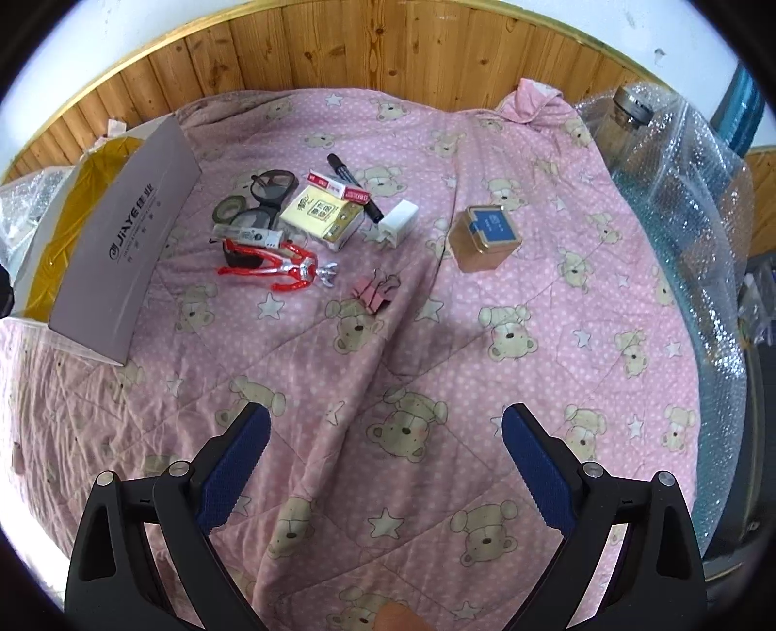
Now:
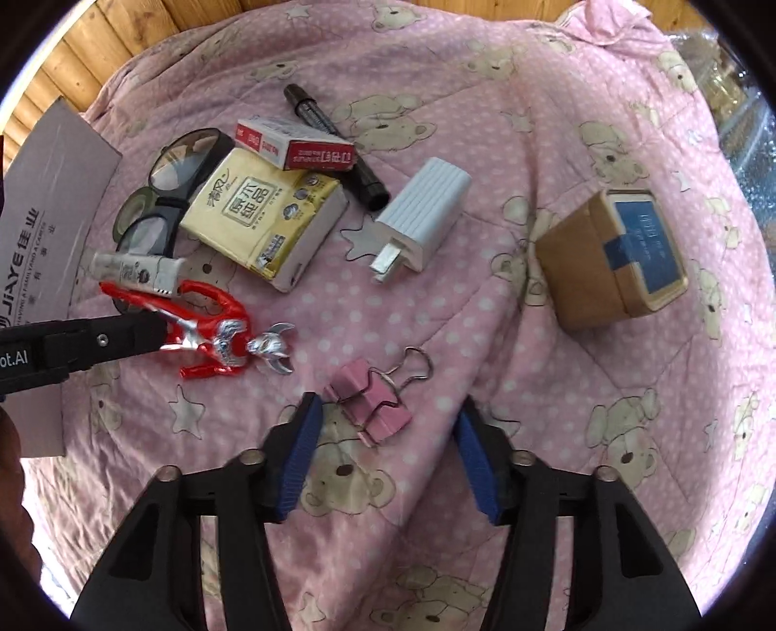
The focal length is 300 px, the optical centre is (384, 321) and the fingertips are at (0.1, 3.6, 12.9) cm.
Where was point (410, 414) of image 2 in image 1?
[390, 300]
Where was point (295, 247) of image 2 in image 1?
[343, 232]
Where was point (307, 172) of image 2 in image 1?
[349, 201]
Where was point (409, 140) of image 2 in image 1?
[393, 192]
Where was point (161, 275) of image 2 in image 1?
[270, 237]
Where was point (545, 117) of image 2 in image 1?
[463, 179]
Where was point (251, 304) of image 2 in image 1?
[318, 254]
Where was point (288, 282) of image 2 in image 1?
[337, 247]
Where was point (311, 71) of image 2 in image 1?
[342, 145]
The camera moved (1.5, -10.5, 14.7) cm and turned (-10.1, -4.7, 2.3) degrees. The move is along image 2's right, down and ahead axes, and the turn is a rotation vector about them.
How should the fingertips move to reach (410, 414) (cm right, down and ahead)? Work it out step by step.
In image 1: (390, 300)
Lens distortion: small
Without the rotation = (390, 300) rotated by (10.1, 4.7, -2.3) degrees = (413, 245)
Disparity in y = 245 - 414 = -169 px
Pixels from centre = 245 - 321 = -76 px
Depth = (focal length · move down - pixels from centre · move ahead) / disparity = (300 · (-10.5) - (-76) · 14.7) / (-169) = (-3150 - (-1117.2)) / (-169) = -2032.8 / (-169) = 12.0 cm
Right of the camera ≈ 1.1 cm
Down from the camera ≈ 3.9 cm
From the fingertips = (right, down, depth) - fingertips = (1.1, 3.9, 12.0) - (0.1, 3.6, 12.9) = (1.0, 0.3, -0.9) cm
Between the fingers? yes
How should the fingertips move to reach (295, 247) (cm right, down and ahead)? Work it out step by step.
In image 1: (343, 232)
Lens distortion: too large to triangulate
Depth ≈ 11.7 cm
Right of the camera ≈ -3.7 cm
Down from the camera ≈ -3.1 cm
From the fingertips = (right, down, depth) - fingertips = (-3.7, -3.1, 11.7) - (0.1, 3.6, 12.9) = (-3.8, -6.7, -1.2) cm
Between the fingers? no
